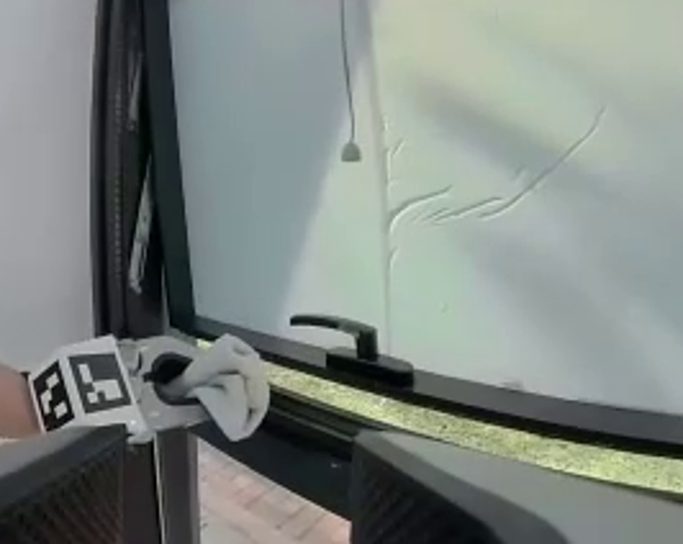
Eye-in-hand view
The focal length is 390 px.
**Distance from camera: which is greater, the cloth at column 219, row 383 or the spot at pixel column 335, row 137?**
The spot at pixel column 335, row 137 is further.

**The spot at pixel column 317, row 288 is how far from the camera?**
50.0 cm from the camera.

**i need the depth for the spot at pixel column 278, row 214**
The spot at pixel column 278, row 214 sits about 50.8 cm away.

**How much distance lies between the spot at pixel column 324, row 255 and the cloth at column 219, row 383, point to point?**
Somewhere around 20.7 cm.

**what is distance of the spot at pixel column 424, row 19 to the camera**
36.0 cm, roughly.

